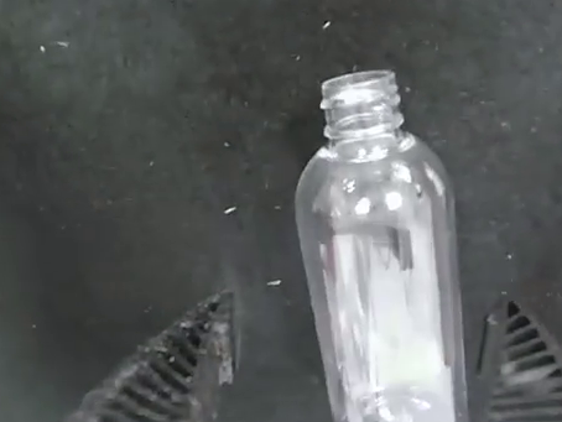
Can you tell if the open-necked bottle at column 383, row 305 is more than 4 inches away from the camera?
yes

What distance is the spot at column 201, row 168 from the camera at?
6.6 inches

Depth reading at the spot at column 248, row 118?
6.4 inches

